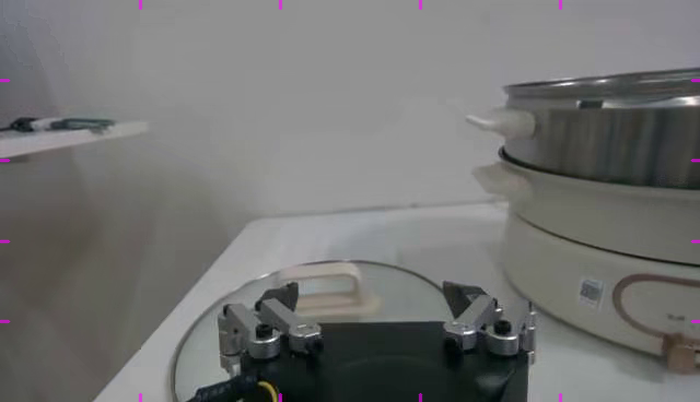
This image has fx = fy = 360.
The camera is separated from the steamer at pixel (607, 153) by 0.265 m.
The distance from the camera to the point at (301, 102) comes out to 0.654 m.
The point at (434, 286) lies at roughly 0.417 m from the camera.
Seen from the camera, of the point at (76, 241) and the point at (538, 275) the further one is the point at (76, 241).
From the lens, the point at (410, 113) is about 0.654 m away.
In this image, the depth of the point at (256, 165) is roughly 0.693 m.
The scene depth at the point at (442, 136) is 0.664 m.
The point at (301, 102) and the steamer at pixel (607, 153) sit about 0.503 m from each other.
